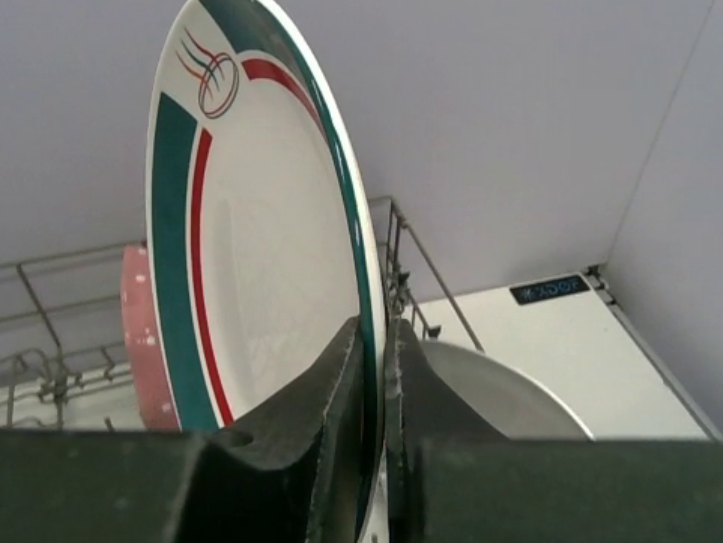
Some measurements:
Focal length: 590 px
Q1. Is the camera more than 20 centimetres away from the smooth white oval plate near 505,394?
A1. yes

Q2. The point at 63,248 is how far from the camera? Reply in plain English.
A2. Close to 56.6 centimetres.

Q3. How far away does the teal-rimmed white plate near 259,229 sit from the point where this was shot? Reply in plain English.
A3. Around 21.6 centimetres.

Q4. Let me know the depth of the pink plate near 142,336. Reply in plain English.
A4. Roughly 43.0 centimetres.

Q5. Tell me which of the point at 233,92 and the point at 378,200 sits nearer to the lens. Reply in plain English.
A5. It's the point at 233,92.

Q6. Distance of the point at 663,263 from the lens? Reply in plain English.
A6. That's 70.2 centimetres.

